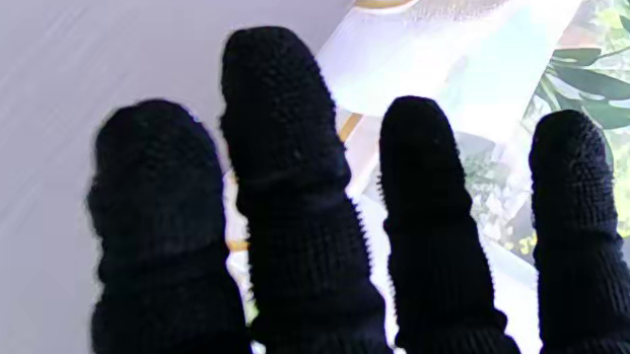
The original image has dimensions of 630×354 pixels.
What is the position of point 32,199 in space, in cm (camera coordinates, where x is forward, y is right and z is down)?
(36.3, -15.6, 1.1)

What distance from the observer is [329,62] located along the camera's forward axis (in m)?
0.556

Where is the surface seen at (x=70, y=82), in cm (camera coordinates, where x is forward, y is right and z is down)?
(33.5, -12.8, -5.2)

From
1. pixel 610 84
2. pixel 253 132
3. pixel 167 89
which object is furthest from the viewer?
pixel 610 84

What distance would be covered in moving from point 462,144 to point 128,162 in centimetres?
44.7

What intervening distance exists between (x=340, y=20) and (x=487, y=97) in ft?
0.579

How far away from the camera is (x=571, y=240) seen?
109mm

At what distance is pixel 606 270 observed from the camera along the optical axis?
0.104 metres

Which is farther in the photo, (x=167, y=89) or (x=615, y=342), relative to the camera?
(x=167, y=89)

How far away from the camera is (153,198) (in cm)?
9.3

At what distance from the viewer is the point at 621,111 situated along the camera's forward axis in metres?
0.492

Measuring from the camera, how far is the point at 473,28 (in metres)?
0.543

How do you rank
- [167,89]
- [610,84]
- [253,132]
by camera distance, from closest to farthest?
[253,132], [167,89], [610,84]

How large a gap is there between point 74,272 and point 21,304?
38 mm

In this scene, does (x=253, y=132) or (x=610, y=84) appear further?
(x=610, y=84)

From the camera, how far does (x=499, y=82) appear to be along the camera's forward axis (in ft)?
1.706

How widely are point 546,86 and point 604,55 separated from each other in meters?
0.072

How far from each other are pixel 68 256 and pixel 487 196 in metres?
0.326

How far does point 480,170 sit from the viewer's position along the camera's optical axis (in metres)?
0.498

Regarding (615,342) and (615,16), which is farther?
(615,16)

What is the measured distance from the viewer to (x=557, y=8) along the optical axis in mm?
536

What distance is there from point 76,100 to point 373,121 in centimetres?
25.5

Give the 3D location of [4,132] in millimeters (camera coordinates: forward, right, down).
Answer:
(319, -151, -24)
